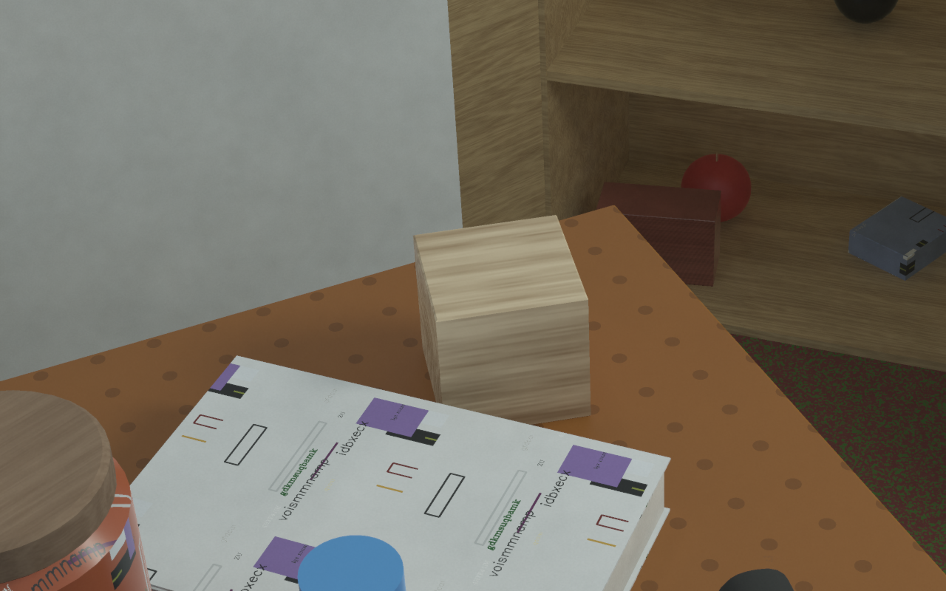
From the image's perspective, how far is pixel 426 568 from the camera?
2.300 feet

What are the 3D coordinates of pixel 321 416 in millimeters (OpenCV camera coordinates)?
(-60, 48, 772)

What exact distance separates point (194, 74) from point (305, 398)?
0.34m

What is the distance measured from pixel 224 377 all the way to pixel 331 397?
0.155ft

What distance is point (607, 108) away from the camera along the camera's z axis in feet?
7.14

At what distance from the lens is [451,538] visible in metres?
0.71

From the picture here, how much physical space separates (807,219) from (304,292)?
43.79 inches

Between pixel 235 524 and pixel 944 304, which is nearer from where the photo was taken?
pixel 235 524

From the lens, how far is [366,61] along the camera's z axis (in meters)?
1.11

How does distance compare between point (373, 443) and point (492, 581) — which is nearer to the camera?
point (492, 581)

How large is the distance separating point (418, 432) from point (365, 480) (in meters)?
0.03

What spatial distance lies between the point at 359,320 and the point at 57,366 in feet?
0.43

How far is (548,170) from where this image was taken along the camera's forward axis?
200.6 centimetres

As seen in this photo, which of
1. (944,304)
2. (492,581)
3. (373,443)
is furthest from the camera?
(944,304)

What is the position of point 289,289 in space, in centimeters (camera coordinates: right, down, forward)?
(-11.0, -0.4, 117.9)

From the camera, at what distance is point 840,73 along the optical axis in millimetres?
1903

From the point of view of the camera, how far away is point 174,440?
76.5 centimetres

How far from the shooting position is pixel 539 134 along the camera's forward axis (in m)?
1.98

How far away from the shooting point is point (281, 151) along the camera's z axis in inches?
44.25

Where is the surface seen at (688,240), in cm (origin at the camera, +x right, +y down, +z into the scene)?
(22.7, -5.8, 206.6)

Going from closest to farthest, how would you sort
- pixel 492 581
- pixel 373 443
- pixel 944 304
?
pixel 492 581 → pixel 373 443 → pixel 944 304

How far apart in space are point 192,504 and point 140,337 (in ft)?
1.42
